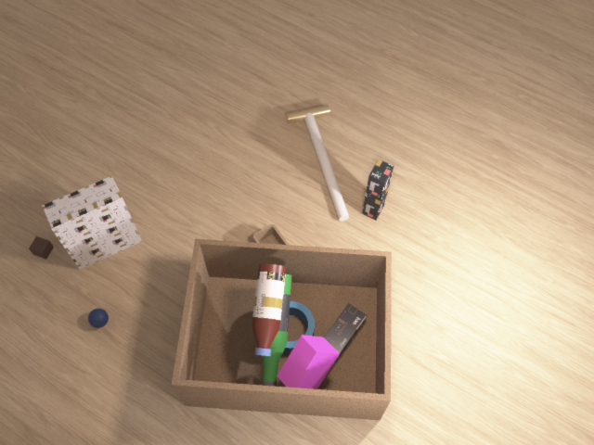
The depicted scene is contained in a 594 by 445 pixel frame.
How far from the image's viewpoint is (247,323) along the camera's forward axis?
4.743 ft

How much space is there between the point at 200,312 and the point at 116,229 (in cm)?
26.1

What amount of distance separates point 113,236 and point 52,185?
268 millimetres

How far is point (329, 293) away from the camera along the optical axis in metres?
1.479

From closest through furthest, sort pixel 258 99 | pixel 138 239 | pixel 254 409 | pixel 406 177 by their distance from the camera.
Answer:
pixel 254 409 → pixel 138 239 → pixel 406 177 → pixel 258 99

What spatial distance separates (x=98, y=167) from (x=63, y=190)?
101 millimetres

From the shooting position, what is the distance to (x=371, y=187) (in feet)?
4.790

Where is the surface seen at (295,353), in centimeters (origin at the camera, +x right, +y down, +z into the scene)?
(-0.3, 25.3, 128.0)

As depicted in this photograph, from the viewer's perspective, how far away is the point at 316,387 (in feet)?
4.300

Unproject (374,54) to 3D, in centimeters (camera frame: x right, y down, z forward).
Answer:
(21.2, -46.0, 181.4)

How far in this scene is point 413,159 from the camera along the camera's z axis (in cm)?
165.1

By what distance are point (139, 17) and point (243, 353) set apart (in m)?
1.032

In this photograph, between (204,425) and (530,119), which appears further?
(530,119)

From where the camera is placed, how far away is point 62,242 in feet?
4.553

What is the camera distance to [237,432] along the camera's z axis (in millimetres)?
1339

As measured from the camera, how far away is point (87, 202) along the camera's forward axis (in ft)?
4.463

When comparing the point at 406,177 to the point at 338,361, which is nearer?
the point at 338,361
